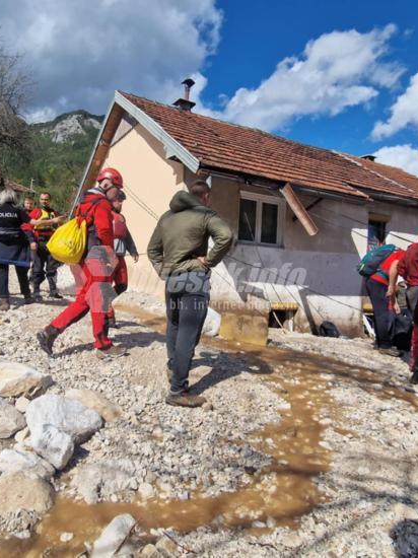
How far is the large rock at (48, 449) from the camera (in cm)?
223.0
